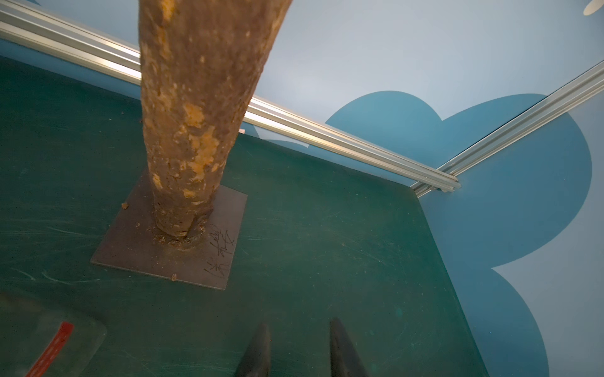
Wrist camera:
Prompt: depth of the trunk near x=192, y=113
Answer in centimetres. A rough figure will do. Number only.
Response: 11

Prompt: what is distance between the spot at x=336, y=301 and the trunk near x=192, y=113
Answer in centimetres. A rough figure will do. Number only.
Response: 32

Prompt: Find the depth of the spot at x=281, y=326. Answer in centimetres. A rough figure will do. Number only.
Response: 28

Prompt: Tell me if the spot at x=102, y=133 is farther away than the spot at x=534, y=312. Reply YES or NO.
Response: NO

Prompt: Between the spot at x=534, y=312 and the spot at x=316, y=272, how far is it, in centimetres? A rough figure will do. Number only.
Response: 46

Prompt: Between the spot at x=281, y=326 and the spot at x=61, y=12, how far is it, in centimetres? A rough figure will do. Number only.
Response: 45

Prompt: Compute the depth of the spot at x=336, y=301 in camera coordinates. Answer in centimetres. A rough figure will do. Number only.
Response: 34

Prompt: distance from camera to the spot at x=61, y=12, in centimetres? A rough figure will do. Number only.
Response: 25

